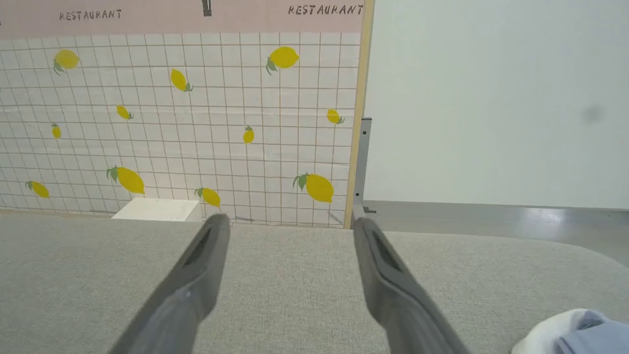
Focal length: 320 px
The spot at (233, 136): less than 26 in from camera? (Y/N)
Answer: N
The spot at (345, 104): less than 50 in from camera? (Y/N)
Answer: Y
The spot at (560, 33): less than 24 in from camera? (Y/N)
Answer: N
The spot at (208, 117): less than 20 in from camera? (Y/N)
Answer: N
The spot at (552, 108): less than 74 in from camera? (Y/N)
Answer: Y
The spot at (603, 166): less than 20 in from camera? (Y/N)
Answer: N
